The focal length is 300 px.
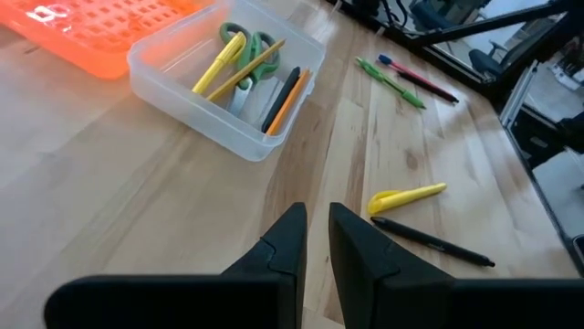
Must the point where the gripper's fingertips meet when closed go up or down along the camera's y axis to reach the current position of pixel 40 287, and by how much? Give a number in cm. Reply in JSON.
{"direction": "down", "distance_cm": 3.9}

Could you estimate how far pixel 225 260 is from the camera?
18.9cm

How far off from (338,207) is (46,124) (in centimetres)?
20.6

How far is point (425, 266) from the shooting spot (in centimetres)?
6.3

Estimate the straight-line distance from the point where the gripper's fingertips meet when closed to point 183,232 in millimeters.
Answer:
115

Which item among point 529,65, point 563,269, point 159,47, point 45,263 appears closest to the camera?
point 45,263

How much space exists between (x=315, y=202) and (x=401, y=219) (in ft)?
0.31

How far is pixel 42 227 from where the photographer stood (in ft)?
0.52

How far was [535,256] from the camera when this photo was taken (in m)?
0.35

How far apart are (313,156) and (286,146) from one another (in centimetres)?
2.9

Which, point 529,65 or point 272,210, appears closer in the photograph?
point 272,210

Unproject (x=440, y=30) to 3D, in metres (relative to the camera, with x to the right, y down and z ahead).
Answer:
(0.321, -0.299, 0.643)

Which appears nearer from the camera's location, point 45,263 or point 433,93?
point 45,263

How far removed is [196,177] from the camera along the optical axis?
0.22 metres

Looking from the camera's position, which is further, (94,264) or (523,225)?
(523,225)

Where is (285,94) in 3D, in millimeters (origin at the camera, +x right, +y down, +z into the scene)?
(-9, -77, 316)

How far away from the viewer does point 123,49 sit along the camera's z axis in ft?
0.85

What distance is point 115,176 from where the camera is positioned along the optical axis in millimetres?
192

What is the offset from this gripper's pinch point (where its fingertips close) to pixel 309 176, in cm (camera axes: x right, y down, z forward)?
(0.4, -1.0, 16.1)

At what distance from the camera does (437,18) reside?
3128mm

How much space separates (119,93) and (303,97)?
166mm

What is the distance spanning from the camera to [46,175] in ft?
0.57

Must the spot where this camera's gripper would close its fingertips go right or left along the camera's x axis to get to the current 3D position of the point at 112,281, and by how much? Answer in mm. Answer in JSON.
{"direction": "left", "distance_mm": 31}

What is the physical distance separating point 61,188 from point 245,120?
0.494 feet

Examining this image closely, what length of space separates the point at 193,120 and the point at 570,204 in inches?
24.21

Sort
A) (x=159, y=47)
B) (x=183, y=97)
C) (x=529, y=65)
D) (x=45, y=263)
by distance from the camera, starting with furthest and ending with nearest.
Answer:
(x=529, y=65), (x=159, y=47), (x=183, y=97), (x=45, y=263)

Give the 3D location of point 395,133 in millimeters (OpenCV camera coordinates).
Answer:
(135, -44, 393)
